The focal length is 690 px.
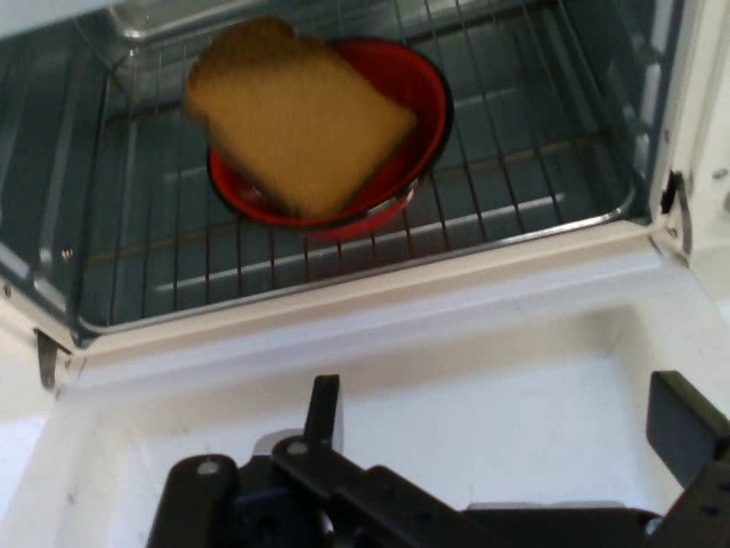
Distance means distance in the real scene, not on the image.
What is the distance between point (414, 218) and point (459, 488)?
19.0 cm

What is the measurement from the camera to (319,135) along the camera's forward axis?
445 mm

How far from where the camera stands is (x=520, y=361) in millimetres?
433

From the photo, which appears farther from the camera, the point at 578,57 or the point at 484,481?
the point at 578,57

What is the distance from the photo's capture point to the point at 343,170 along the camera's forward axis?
1.444ft

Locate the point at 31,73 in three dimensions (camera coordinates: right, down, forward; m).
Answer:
(-0.250, -0.150, 0.521)

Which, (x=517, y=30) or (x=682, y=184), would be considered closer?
(x=682, y=184)

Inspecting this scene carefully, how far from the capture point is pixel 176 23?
26.33 inches

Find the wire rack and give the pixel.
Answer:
[170,250]

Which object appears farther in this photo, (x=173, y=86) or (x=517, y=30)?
(x=173, y=86)

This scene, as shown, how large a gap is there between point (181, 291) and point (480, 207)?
0.229 metres

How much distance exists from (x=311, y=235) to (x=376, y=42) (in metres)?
0.142

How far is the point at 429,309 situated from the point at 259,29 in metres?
0.217

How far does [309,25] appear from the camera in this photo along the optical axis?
62.9 cm

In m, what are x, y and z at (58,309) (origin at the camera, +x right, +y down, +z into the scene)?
(-0.210, 0.025, 0.476)

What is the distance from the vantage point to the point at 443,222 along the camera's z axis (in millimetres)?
485

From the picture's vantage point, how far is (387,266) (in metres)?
0.468

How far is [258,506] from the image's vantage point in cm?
12.2
